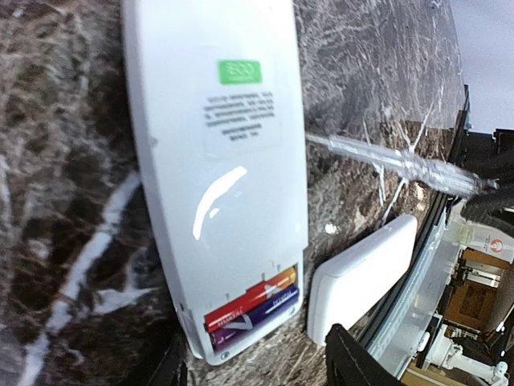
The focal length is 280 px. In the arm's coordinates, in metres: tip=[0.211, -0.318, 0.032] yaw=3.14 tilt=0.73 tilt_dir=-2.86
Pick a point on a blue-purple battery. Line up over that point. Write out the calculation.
Blue-purple battery: pixel (286, 297)
Going straight down, the gripper lands at: (246, 332)
Error right in the picture: about 0.021 m
Error up in the picture: about 0.007 m
Picture right, in the arm's axes = (cos(yaw), sin(yaw)) = (cos(3.14), sin(3.14)) = (-1.000, 0.002)
Picture up, in the arm's axes = (-sin(yaw), cos(yaw)) = (-0.002, -1.000)
Move = error right * picture right + error up * picture up = 0.021 * (-1.000, 0.002) + 0.007 * (-0.002, -1.000) = (-0.021, -0.007) m
Goal = tip + move = (0.211, -0.318) + (-0.021, -0.007) = (0.190, -0.325) m
Length of the move = sqrt((-0.021)^2 + (-0.007)^2) = 0.022 m
Already lined up (within 0.02 m)? 0.022 >= 0.02, so no
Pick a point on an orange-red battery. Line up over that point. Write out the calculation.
Orange-red battery: pixel (265, 289)
Going straight down, the gripper lands at: (246, 332)
Error right in the picture: about 0.009 m
Error up in the picture: about 0.017 m
Picture right, in the arm's axes = (cos(yaw), sin(yaw)) = (cos(3.14), sin(3.14)) = (-1.000, 0.002)
Picture up, in the arm's axes = (-sin(yaw), cos(yaw)) = (-0.002, -1.000)
Move = error right * picture right + error up * picture up = 0.009 * (-1.000, 0.002) + 0.017 * (-0.002, -1.000) = (-0.009, -0.017) m
Goal = tip + move = (0.211, -0.318) + (-0.009, -0.017) = (0.202, -0.335) m
Length of the move = sqrt((-0.009)^2 + (-0.017)^2) = 0.019 m
Already lined up (within 0.02 m)? 0.019 < 0.02, so yes
